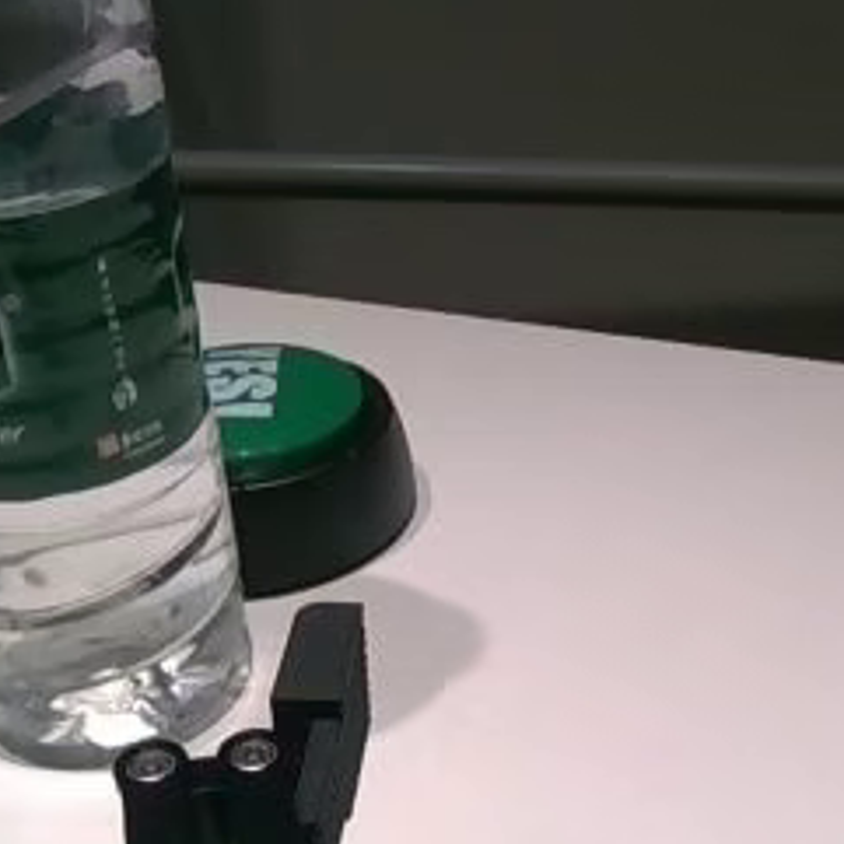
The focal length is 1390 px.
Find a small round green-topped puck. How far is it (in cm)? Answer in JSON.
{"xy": [320, 464], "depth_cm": 33.2}
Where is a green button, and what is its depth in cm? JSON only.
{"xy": [288, 400], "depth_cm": 34.0}
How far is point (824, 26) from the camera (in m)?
0.807
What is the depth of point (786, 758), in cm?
28.2
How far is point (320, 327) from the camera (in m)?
0.463
